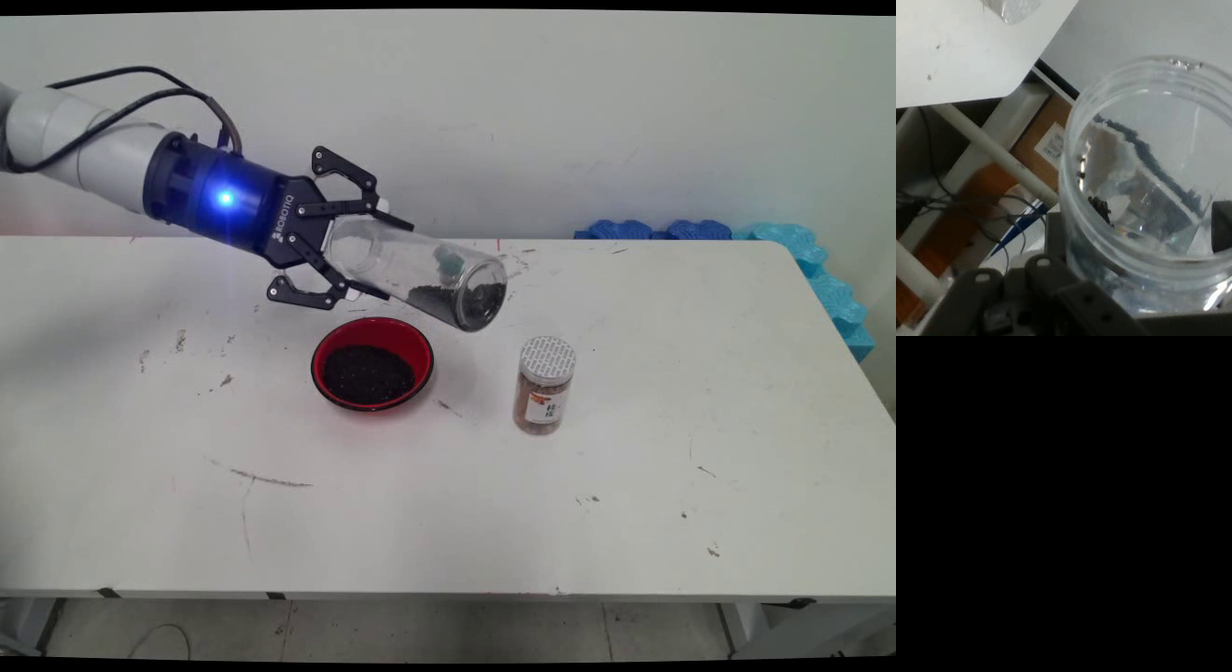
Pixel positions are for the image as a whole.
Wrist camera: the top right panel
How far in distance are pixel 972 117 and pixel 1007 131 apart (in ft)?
0.43

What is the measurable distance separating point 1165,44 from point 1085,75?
7.74 inches

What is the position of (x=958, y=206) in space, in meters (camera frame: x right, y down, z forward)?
(-0.276, 0.103, 1.345)

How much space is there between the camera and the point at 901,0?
457mm

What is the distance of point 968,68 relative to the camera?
666 millimetres

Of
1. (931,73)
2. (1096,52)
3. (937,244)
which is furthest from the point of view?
(937,244)

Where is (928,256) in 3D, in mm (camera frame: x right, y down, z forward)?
(-372, 242, 1408)

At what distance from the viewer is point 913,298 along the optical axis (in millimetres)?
1487

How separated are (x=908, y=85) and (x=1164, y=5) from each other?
63.8 cm

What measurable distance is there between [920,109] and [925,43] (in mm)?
839

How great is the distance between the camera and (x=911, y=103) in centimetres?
60.7

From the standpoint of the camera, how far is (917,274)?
0.80 meters

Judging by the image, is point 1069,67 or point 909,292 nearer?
point 1069,67

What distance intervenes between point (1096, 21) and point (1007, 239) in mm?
583

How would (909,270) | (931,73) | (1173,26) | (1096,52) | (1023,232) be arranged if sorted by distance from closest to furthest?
(931,73) < (909,270) < (1023,232) < (1173,26) < (1096,52)

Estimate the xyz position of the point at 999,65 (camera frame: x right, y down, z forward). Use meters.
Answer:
(-0.092, -0.147, 0.734)

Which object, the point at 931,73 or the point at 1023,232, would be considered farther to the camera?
the point at 1023,232

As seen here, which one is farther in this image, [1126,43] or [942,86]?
[1126,43]

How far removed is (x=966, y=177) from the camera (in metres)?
1.33

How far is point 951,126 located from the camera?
4.645 ft

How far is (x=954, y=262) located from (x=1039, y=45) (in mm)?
771

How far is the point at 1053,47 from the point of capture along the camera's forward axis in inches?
46.43

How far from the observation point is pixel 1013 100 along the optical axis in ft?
4.19
